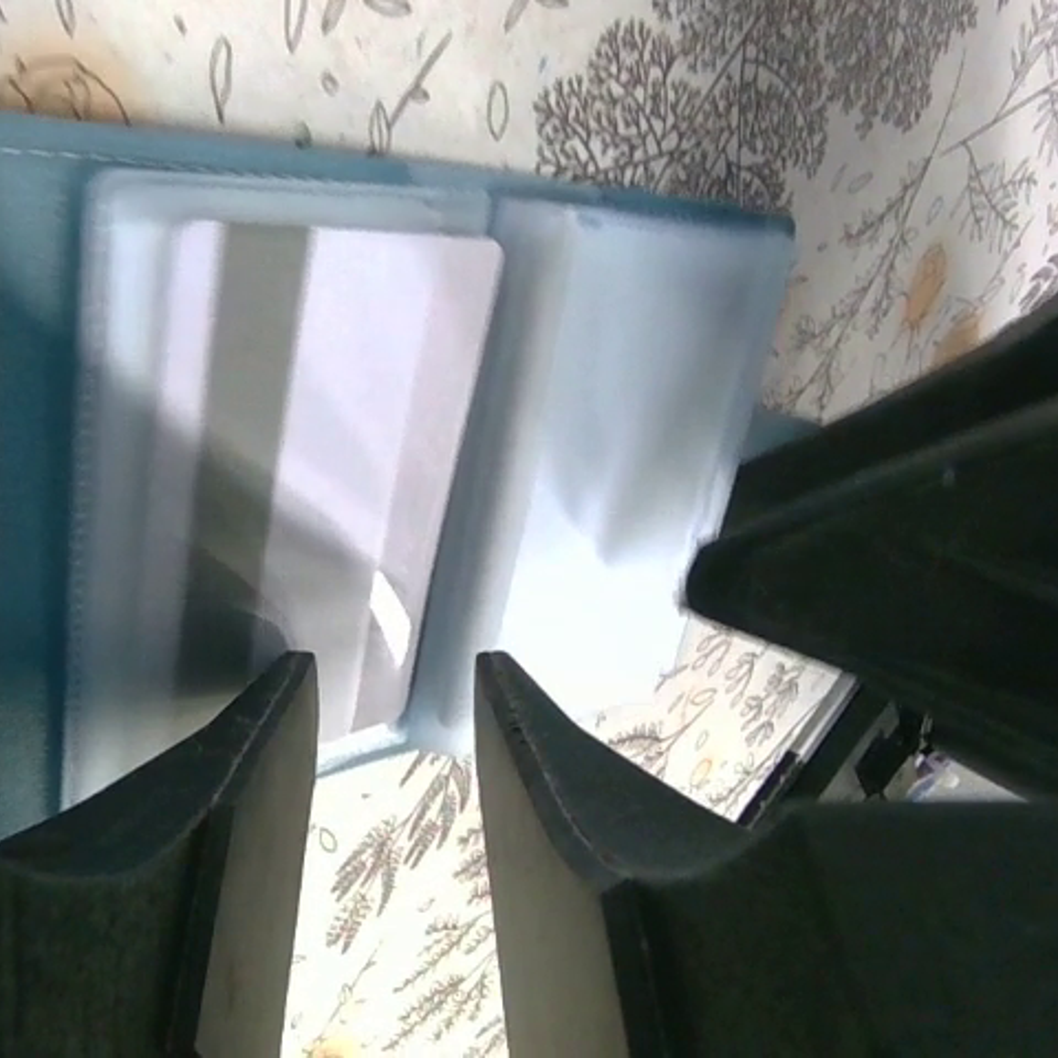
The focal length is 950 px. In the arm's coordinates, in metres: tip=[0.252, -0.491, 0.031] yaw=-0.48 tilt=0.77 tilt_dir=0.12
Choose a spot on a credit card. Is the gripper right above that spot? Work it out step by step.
Credit card: pixel (351, 419)
Spot straight below the gripper: (358, 631)
Offset right in the picture ≈ -0.002 m
Offset up in the picture ≈ 0.038 m
Picture right, in the arm's axes = (cos(yaw), sin(yaw)) = (cos(-0.48), sin(-0.48)) = (0.887, -0.462)
Picture up, in the arm's axes = (-sin(yaw), cos(yaw)) = (0.462, 0.887)
Move = offset right × picture right + offset up × picture up = -0.002 × (0.887, -0.462) + 0.038 × (0.462, 0.887) = (0.016, 0.035) m
Target = tip + move = (0.252, -0.491) + (0.016, 0.035) = (0.268, -0.456) m
Length of the move = √(0.016² + 0.035²) = 0.038 m
Lined up (within 0.02 m)? 0.038 ≥ 0.02, so no
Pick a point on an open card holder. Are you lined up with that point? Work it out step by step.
Open card holder: pixel (12, 439)
Spot straight below the gripper: (358, 631)
Offset right in the picture ≈ -0.048 m
Offset up in the picture ≈ 0.044 m
Picture right, in the arm's axes = (cos(yaw), sin(yaw)) = (cos(-0.48), sin(-0.48)) = (0.887, -0.462)
Picture up, in the arm's axes = (-sin(yaw), cos(yaw)) = (0.462, 0.887)
Move = offset right × picture right + offset up × picture up = -0.048 × (0.887, -0.462) + 0.044 × (0.462, 0.887) = (-0.022, 0.061) m
Target = tip + move = (0.252, -0.491) + (-0.022, 0.061) = (0.230, -0.430) m
Length of the move = √((-0.022)² + 0.061²) = 0.065 m
Lined up (within 0.02 m)? 0.065 ≥ 0.02, so no
